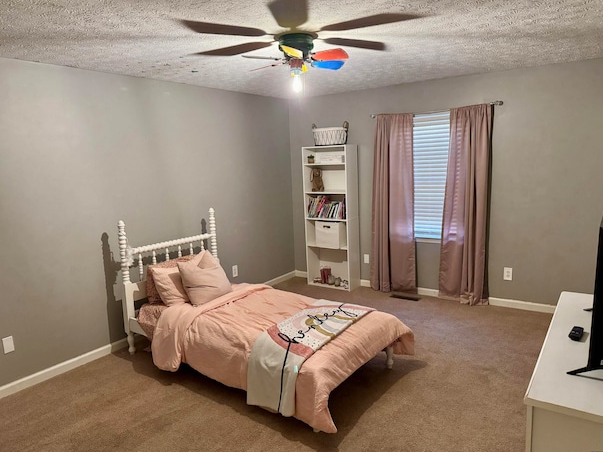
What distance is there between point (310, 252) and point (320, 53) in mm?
3089

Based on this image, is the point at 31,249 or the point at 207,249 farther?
the point at 207,249

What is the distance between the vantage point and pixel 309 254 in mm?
5529

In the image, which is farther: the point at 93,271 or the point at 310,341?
the point at 93,271

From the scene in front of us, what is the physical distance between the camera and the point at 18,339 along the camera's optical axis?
10.5 ft

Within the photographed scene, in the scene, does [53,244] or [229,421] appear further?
[53,244]

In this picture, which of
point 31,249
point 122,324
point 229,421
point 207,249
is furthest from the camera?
point 207,249

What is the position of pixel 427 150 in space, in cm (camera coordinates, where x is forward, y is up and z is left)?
(480, 83, -139)

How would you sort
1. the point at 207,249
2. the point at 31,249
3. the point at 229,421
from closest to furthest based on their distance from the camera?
the point at 229,421 → the point at 31,249 → the point at 207,249

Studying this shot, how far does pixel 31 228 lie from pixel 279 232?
2.97 m

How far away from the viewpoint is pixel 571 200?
411 cm

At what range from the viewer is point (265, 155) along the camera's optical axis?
5.35 meters

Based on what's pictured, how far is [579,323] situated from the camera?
238 centimetres

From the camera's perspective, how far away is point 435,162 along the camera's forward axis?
15.6ft

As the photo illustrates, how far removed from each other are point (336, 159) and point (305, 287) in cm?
163

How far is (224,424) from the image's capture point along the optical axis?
2722mm

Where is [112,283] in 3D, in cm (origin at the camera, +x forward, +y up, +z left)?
(381, -51, 167)

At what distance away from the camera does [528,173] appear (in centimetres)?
426

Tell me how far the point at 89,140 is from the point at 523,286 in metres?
4.32

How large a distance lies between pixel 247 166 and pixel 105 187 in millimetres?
1792

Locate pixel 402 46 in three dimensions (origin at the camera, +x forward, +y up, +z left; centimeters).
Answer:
(317, 131, -74)

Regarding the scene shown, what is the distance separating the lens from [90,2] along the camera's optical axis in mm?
2065

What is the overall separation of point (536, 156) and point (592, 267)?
1.15 m
